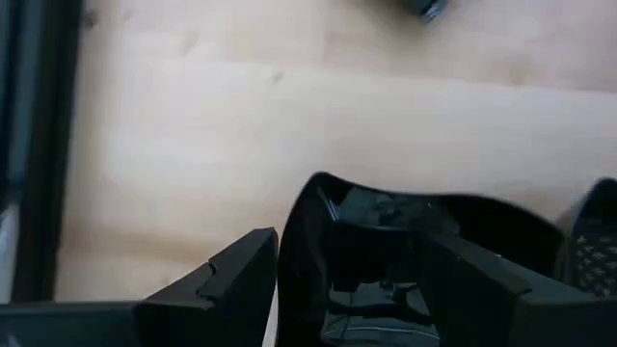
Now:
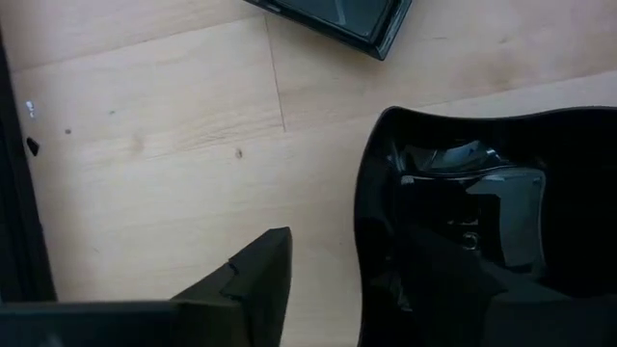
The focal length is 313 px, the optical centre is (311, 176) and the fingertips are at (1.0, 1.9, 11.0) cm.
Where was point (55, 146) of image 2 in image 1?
[112, 24]
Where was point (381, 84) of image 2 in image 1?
[417, 50]
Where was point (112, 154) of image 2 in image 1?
[161, 46]
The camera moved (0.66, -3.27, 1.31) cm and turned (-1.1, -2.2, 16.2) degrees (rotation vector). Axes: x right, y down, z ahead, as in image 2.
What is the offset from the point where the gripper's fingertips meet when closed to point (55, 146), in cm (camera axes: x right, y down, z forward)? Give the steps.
Same point in image 1: (112, 24)
Lens distortion: small
Corrected for the turn = (112, 24) rotated by (1.1, 2.2, -16.2) degrees = (93, 80)
Disparity in y = 80 − 146 = -66 px
Pixels from centre = 80 − 176 = -96 px
Depth = (focal length × move down − pixels from centre × move ahead) / disparity = (313 × (-3.27) − (-96) × 1.31) / (-66) = (-1023.51 − (-125.76)) / (-66) = -897.75 / (-66) = 13.6 cm
Right of the camera ≈ -11.3 cm
Down from the camera ≈ -1.3 cm
Offset = (right, down, depth) − fingertips = (-11.3, -1.3, 13.6) − (1.0, 1.9, 11.0) = (-12.3, -3.2, 2.6) cm
Would the fingertips close on that exact spot? no
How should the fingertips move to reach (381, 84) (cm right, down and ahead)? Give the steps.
Same point in image 1: (417, 50)
Lens distortion: small
Corrected for the turn = (417, 50) rotated by (1.1, 2.2, -16.2) degrees = (390, 15)
Disparity in y = 15 − 84 = -69 px
Pixels from centre = 15 − 176 = -161 px
Depth = (focal length × move down − pixels from centre × move ahead) / disparity = (313 × (-3.27) − (-161) × 1.31) / (-69) = (-1023.51 − (-210.91)) / (-69) = -812.6 / (-69) = 11.8 cm
Right of the camera = (x − centre x) × depth / focal length = (381 − 311) × 11.8 / 313 = 2.6 cm
Down from the camera = (y − centre y) × depth / focal length = (84 − 176) × 11.8 / 313 = -3.5 cm
Offset = (right, down, depth) − fingertips = (2.6, -3.5, 11.8) − (1.0, 1.9, 11.0) = (1.6, -5.4, 0.8) cm
Would the fingertips close on that exact spot? no
